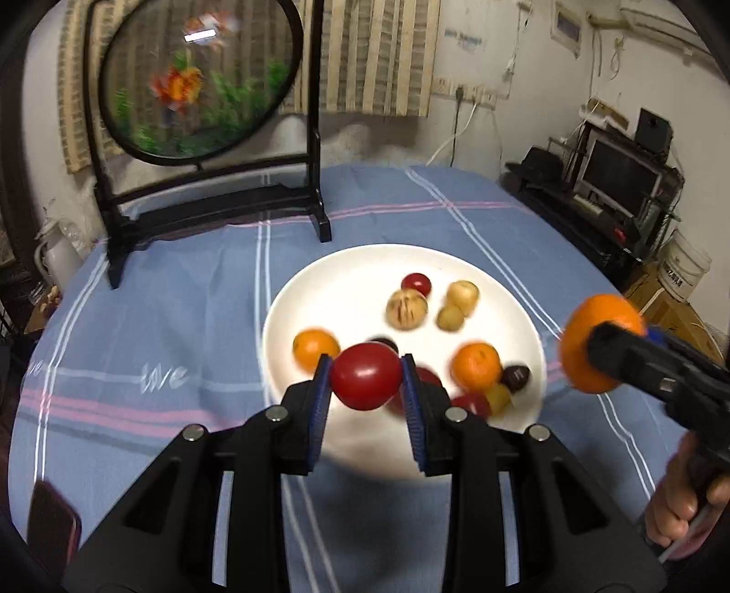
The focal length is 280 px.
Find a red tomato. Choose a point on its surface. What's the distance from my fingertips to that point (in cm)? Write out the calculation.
Where the fingertips would meet: at (364, 362), depth ≈ 13.1 cm
Red tomato: at (365, 382), depth ≈ 10.2 cm
Forward = object depth - fingertip depth = 10.2 - 13.1 = -2.9 cm
Right of the fingertips ≈ 0.0 cm
Down from the fingertips ≈ 0.0 cm
Total distance = √(forward² + right² + down²) = √((-2.9)² + 0.0² + 0.0²) = 2.9 cm
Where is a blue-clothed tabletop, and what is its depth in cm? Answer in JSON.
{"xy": [182, 319], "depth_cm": 25.4}
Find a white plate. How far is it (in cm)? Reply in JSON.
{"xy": [347, 278], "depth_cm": 30.3}
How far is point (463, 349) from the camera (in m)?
0.219
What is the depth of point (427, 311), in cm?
26.2
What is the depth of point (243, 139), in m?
0.317
